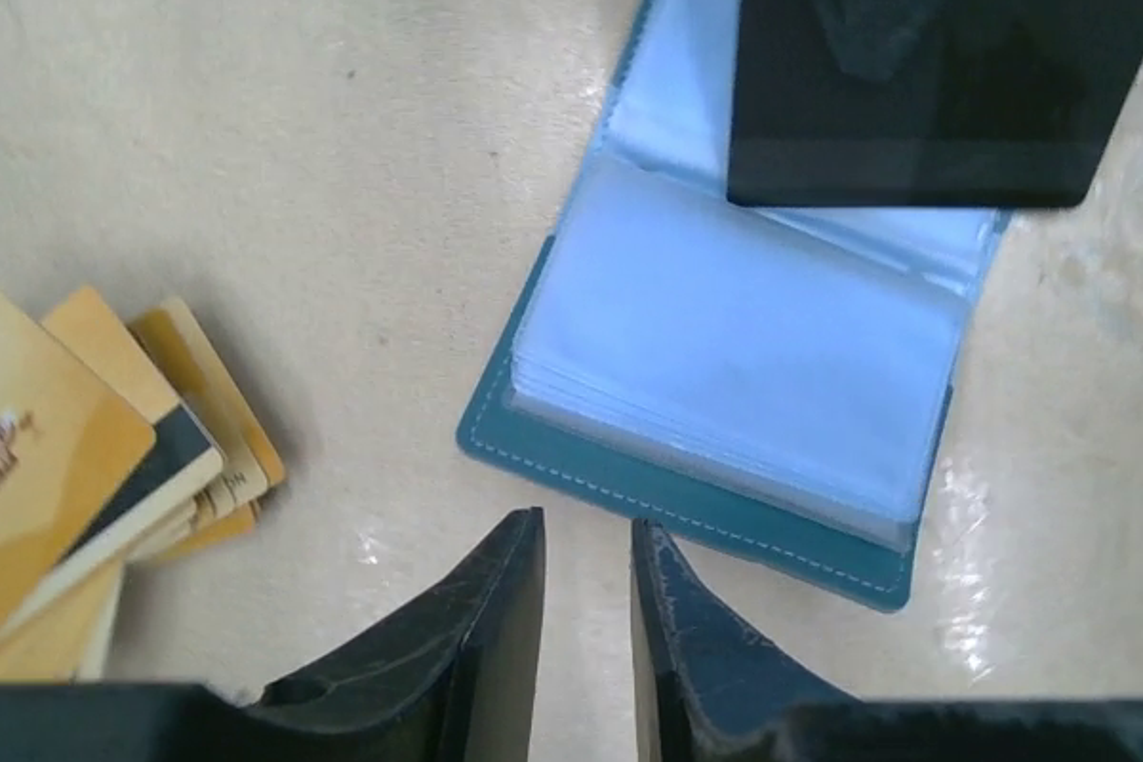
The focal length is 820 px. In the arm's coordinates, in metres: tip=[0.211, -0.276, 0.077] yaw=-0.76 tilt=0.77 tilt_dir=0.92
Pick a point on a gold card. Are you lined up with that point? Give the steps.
Gold card: pixel (8, 442)
Spot straight below the gripper: (604, 506)
Offset right in the picture ≈ -0.144 m
Offset up in the picture ≈ 0.009 m
Picture right, in the arm's axes = (cos(yaw), sin(yaw)) = (cos(-0.76), sin(-0.76)) = (0.725, -0.689)
Picture up, in the arm's axes = (-sin(yaw), cos(yaw)) = (0.689, 0.725)
Move = offset right * picture right + offset up * picture up = -0.144 * (0.725, -0.689) + 0.009 * (0.689, 0.725) = (-0.098, 0.106) m
Target = tip + move = (0.211, -0.276) + (-0.098, 0.106) = (0.113, -0.170) m
Length of the move = sqrt((-0.098)^2 + 0.106^2) = 0.144 m
Lined up (within 0.02 m)? 0.144 >= 0.02, so no
